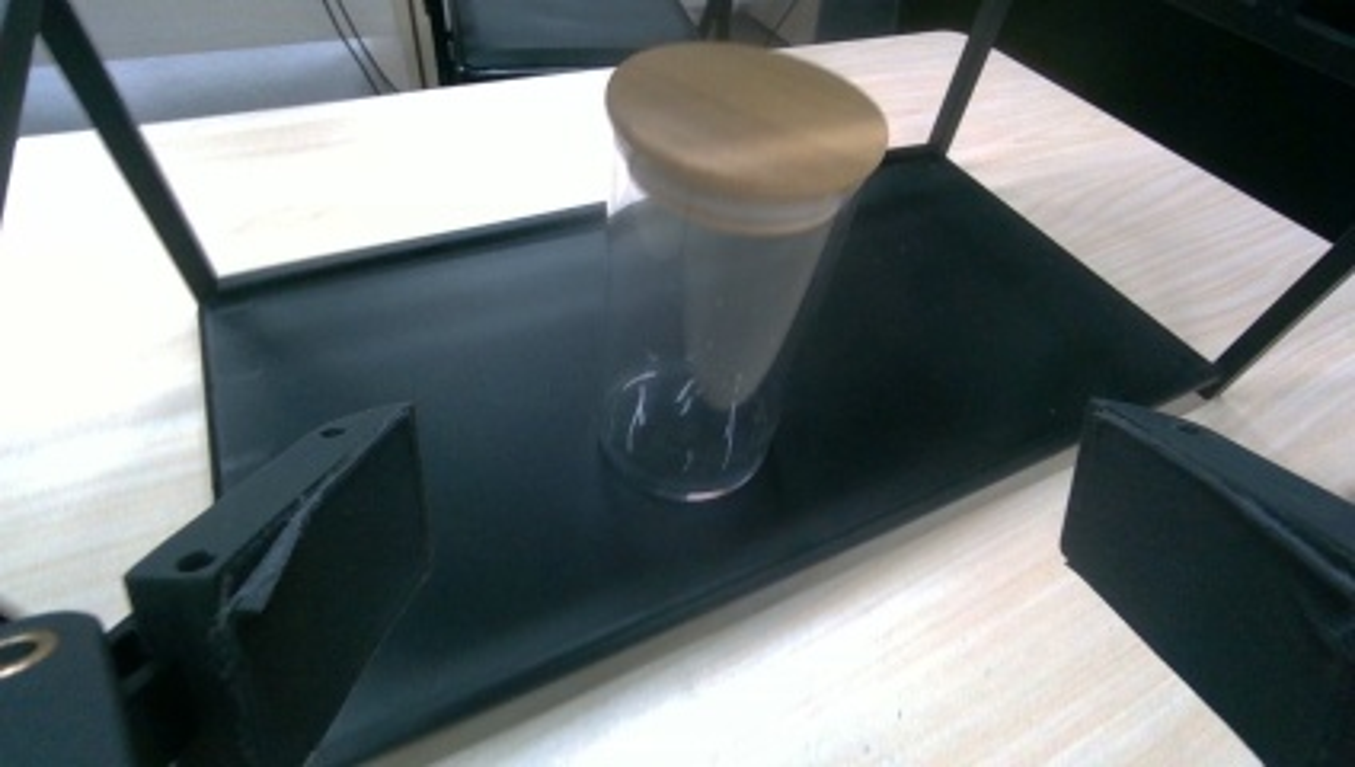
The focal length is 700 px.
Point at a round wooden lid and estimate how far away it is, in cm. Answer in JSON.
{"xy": [739, 123], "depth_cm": 15.8}
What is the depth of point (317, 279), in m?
0.289
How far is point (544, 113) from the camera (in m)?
0.427
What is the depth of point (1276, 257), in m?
0.403
